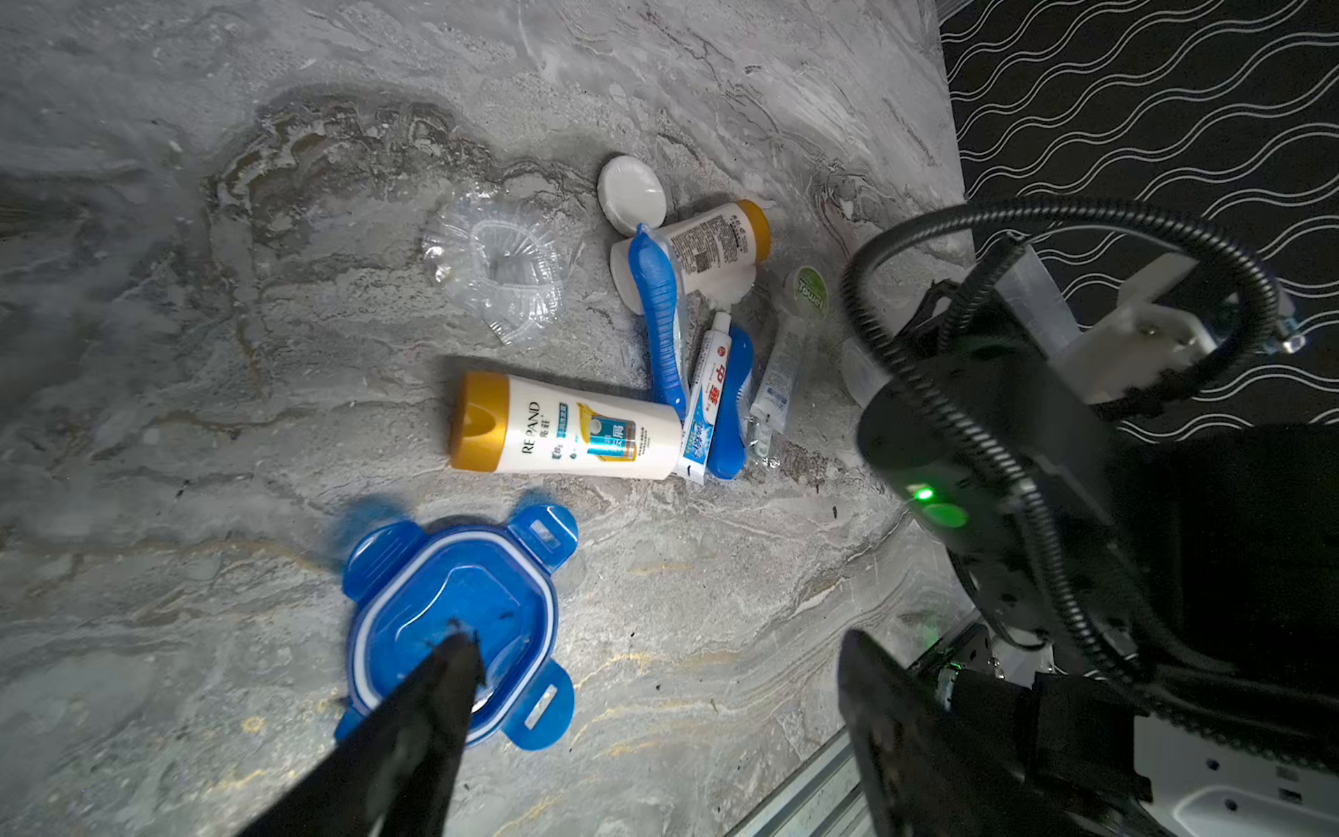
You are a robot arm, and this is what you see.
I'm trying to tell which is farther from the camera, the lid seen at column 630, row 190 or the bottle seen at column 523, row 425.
lid
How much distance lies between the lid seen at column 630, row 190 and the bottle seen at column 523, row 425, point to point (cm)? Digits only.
15.3
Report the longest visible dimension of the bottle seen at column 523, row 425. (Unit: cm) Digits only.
11.8
